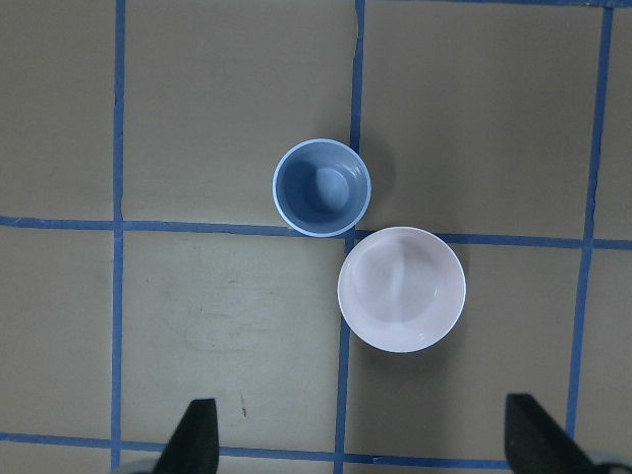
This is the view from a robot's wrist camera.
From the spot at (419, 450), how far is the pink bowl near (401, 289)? 17.4 cm
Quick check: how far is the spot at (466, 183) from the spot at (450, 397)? 22.3 cm
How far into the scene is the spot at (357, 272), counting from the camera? 48.3 cm
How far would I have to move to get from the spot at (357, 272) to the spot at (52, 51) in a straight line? 38.4 cm
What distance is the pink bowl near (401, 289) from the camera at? 48.2 cm
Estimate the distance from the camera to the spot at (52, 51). 48.0 cm
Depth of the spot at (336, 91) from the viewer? 47.2 cm
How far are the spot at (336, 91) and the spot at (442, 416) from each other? 35.4 cm
